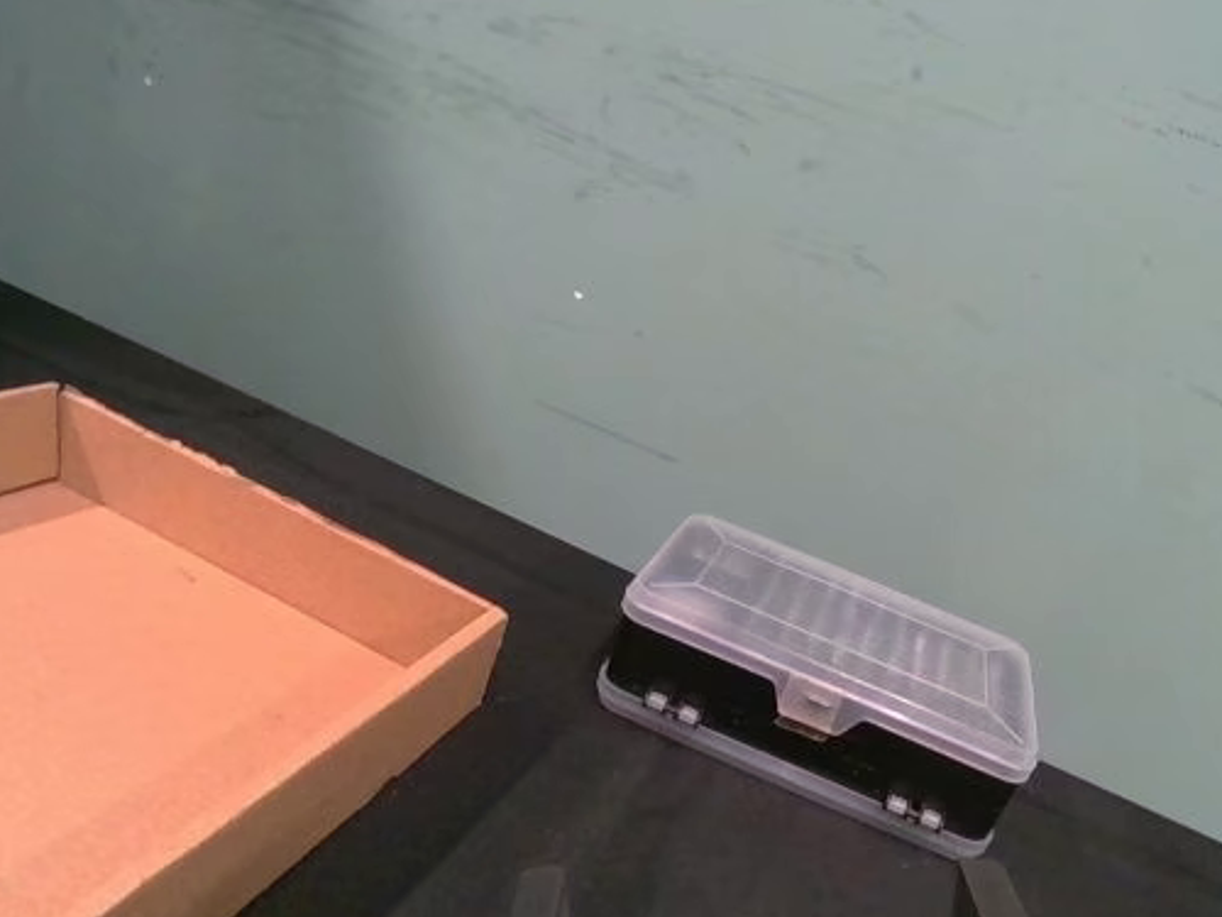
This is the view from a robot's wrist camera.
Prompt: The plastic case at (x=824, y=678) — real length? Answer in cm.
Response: 15.4 centimetres.

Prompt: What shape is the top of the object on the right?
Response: Rectangular with rounded corners

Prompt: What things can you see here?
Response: There is an open cardboard box, a black plastic case with a clear lid, and the tips of two gripper fingers.

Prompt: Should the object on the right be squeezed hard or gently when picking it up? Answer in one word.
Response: Gently

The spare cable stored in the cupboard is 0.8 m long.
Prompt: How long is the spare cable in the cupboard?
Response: The spare cable is 0.8 m long.

